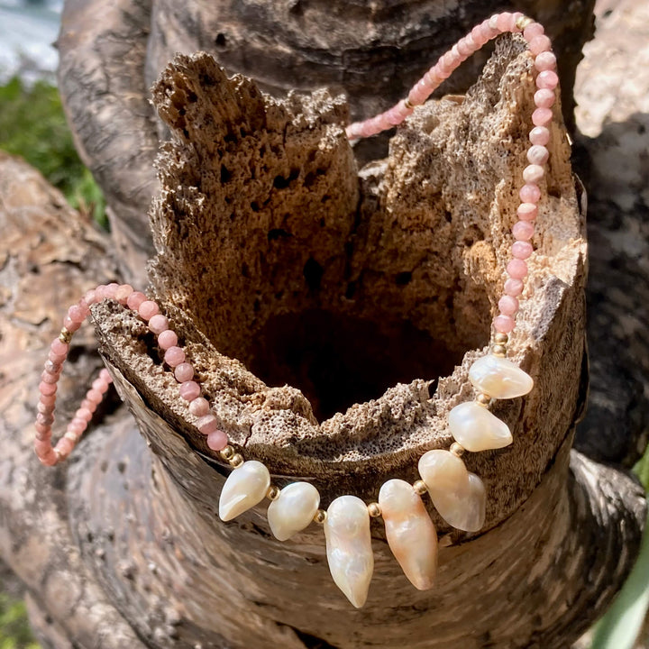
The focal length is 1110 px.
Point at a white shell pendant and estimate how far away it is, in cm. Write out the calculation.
Position in the image: (350, 547)
Opposite edges: (344, 496), (357, 607)
Span in pixels = sqrt((357 - 344)^2 + (607 - 496)^2) = 112 px
True span ≈ 2.2 cm
Distance = focal length * true span / span in pixels = 1110 * 2.2 / 112 = 21.8 cm
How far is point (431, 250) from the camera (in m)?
0.283
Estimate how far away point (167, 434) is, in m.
0.221
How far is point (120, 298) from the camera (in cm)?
22.9
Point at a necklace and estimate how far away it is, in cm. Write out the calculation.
Position in the image: (462, 418)
Opposite edges: (233, 517), (557, 80)
Span in pixels = sqrt((557 - 233)^2 + (517 - 80)^2) = 544 px
True span ≈ 10.7 cm
Distance = focal length * true span / span in pixels = 1110 * 10.7 / 544 = 21.8 cm
